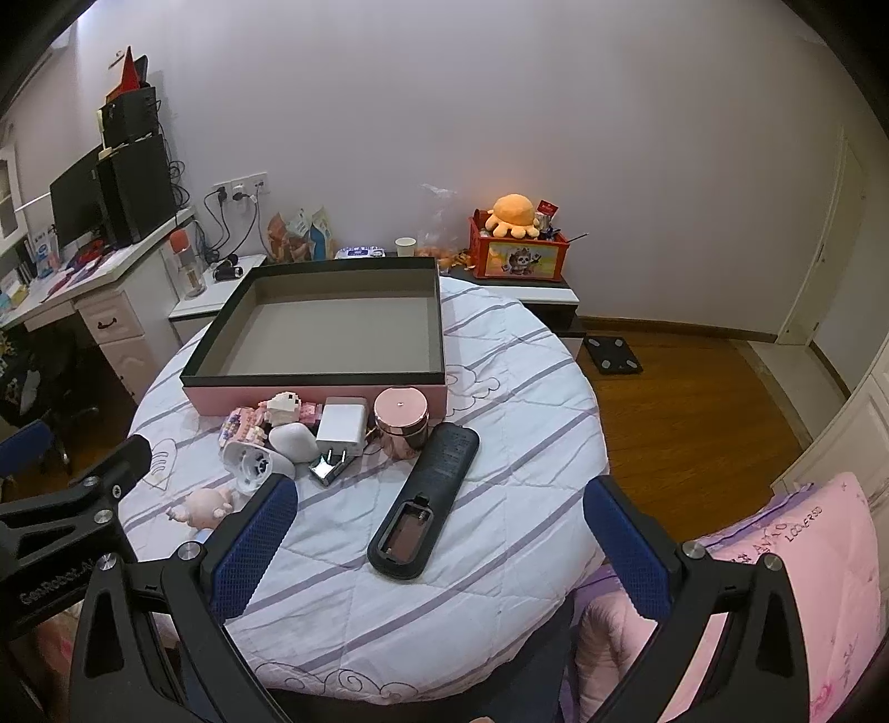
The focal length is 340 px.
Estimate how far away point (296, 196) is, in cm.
102.3
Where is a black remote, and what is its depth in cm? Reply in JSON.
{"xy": [399, 550], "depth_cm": 22.1}
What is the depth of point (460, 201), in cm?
108.9
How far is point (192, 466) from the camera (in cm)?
26.0
